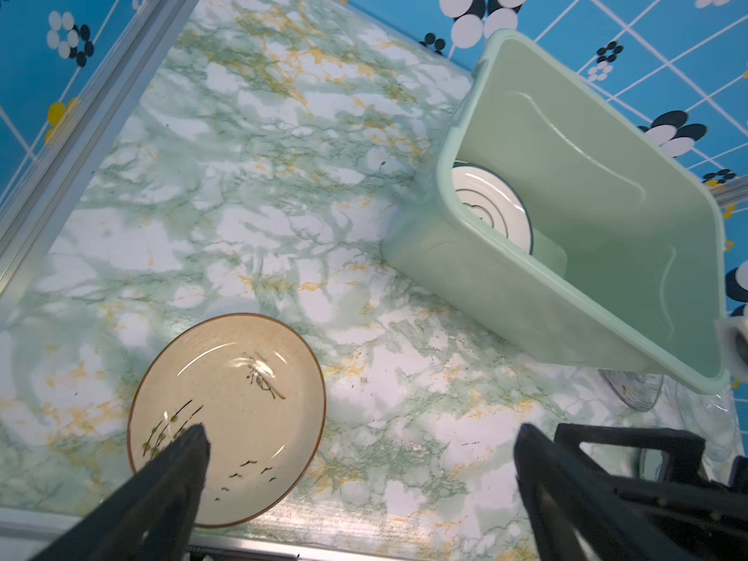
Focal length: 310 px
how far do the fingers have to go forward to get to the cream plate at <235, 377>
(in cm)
18.7 cm along the approach axis.
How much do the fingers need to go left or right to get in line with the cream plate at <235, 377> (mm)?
Around 128 mm left.
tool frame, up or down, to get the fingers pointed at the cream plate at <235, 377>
Move down.
